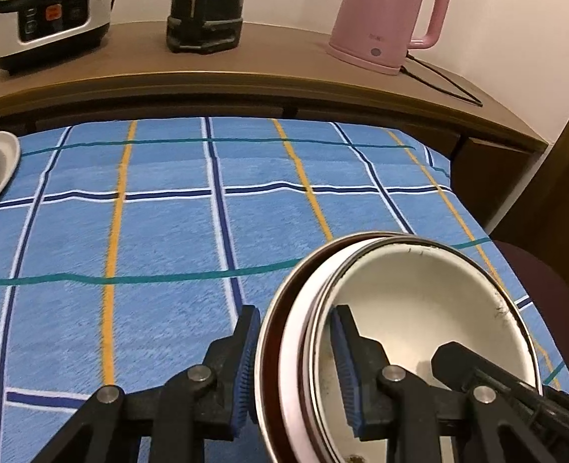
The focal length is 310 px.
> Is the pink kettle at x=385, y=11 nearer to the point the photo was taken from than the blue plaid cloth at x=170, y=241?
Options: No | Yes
No
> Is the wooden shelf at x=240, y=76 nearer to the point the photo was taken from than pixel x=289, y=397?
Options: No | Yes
No
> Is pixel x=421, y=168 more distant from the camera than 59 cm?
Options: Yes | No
No
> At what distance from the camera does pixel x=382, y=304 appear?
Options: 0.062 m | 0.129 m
0.129 m
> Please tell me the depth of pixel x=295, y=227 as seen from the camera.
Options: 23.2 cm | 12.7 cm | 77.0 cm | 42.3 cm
23.2 cm
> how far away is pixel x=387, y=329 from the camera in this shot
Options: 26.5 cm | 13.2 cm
13.2 cm
